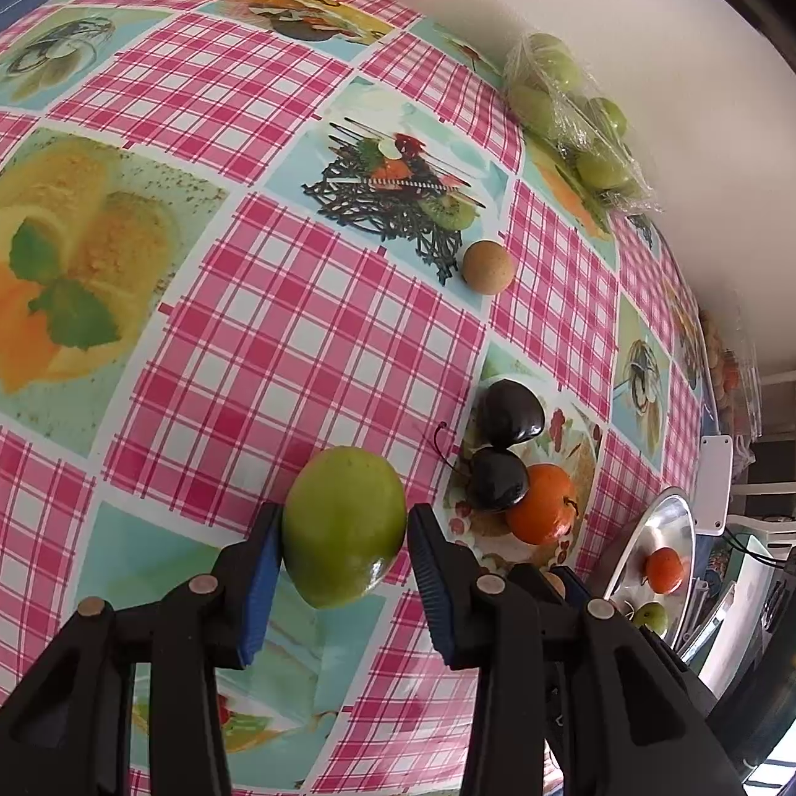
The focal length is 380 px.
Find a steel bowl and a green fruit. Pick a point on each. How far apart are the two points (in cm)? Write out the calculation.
Steel bowl: pixel (615, 565), depth: about 16.2 cm
Green fruit: pixel (346, 509), depth: about 10.5 cm
Offset in the image plane: about 16.4 cm
Depth offset = 16.2 - 10.5 = 5.7 cm
Total distance = sqrt(offset in the image plane^2 + depth offset^2) = sqrt(16.4^2 + 5.7^2) = 17.4 cm
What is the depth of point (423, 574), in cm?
9.6
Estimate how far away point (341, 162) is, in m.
0.150
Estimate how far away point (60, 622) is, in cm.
9.3
